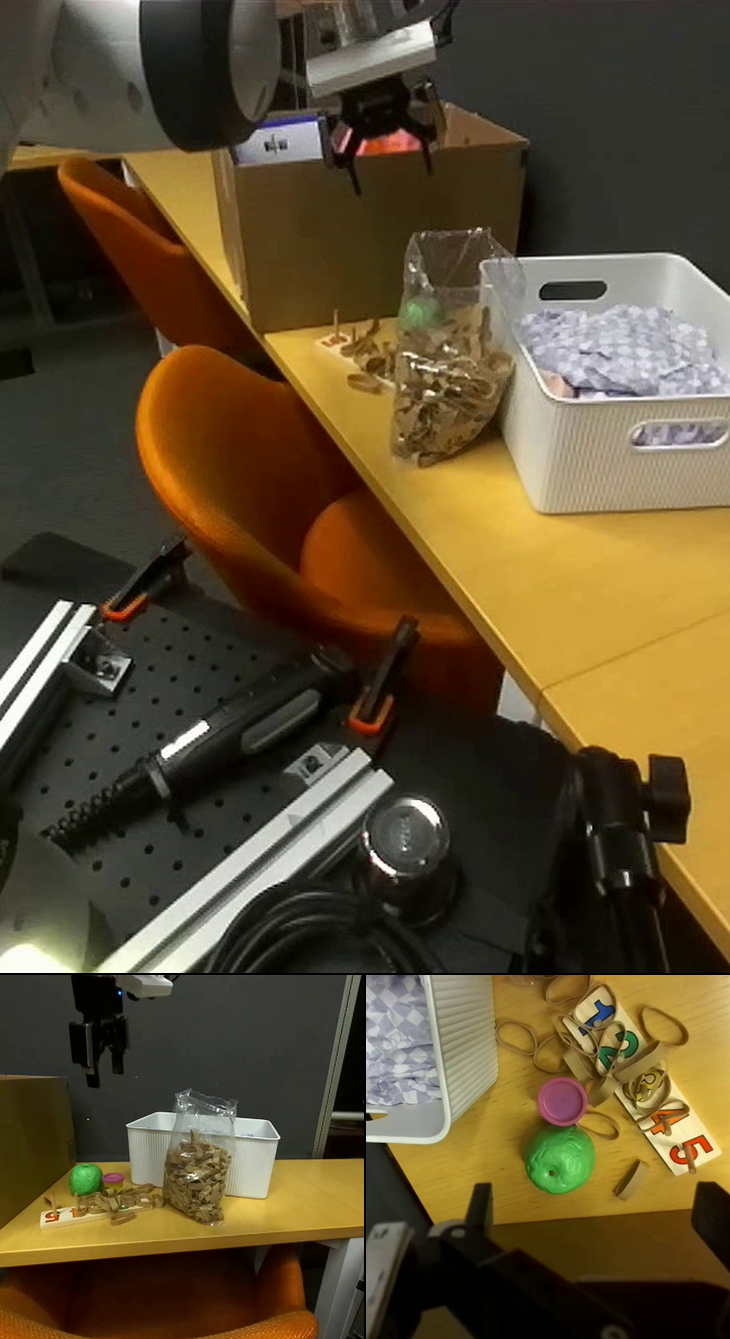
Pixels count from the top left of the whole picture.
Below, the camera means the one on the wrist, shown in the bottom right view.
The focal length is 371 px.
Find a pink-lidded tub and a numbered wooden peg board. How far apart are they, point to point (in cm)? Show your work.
Pink-lidded tub: pixel (562, 1101), depth ≈ 37.8 cm
Numbered wooden peg board: pixel (680, 1137), depth ≈ 40.9 cm
Offset in the image plane ≈ 13.7 cm
Depth offset = 40.9 - 37.8 = 3.1 cm
Total distance = sqrt(offset in the image plane^2 + depth offset^2) = sqrt(13.7^2 + 3.1^2) = 14.0 cm
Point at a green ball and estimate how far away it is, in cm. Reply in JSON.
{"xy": [559, 1159], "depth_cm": 38.8}
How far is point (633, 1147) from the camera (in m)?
0.437
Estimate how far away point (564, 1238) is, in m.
0.464
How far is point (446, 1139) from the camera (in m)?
0.496
